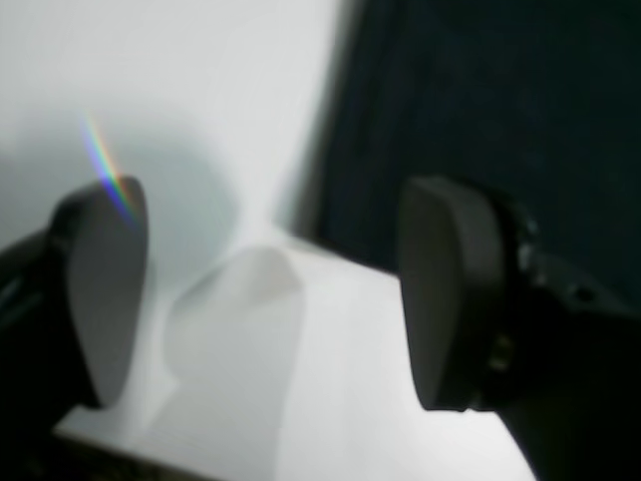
Q1. Point [73, 184] vs the shirt near [629, 103]: is the first one farther from the camera?
A1. no

Q2. Which of point [287, 370] or point [541, 151] is the shorter distance from the camera?
A2. point [287, 370]

Q3. How far does the camera sit from point [516, 168]? Round it. Spell it out.
A3. twenty centimetres

Q4. Checking: how far is point [343, 434] from my camera right now? Round it. Spell it out.
A4. seventeen centimetres

Q5. i need the depth for point [321, 206]
Round it. Spell it out.
A5. seventeen centimetres

Q6. What depth does the camera see point [271, 295] at? Round it. Spell it out.
A6. seventeen centimetres

